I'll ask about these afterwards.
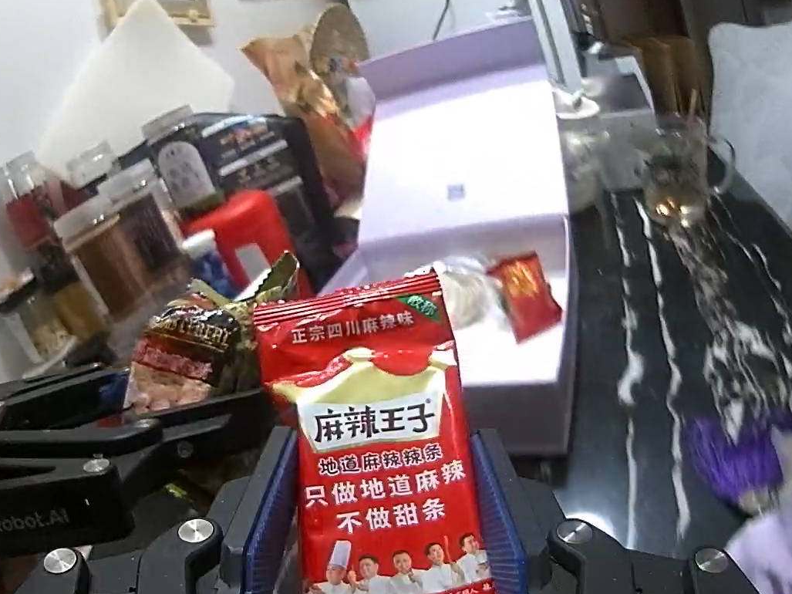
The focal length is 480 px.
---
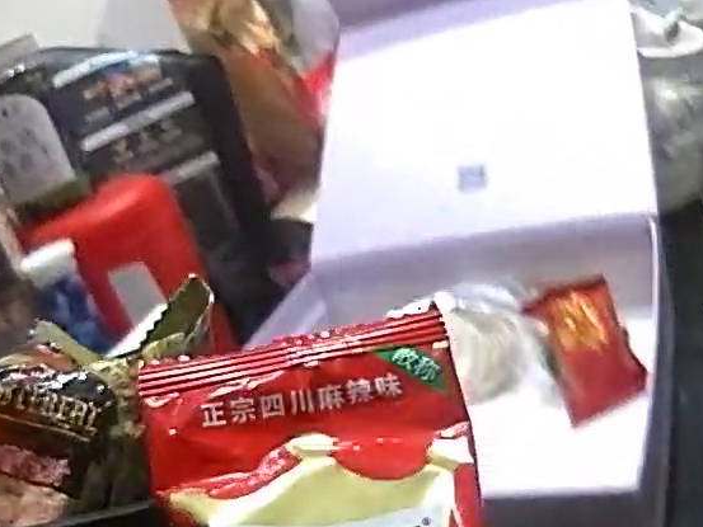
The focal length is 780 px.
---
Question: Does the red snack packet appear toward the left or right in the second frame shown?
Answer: right

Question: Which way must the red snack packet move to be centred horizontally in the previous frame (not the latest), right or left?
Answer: left

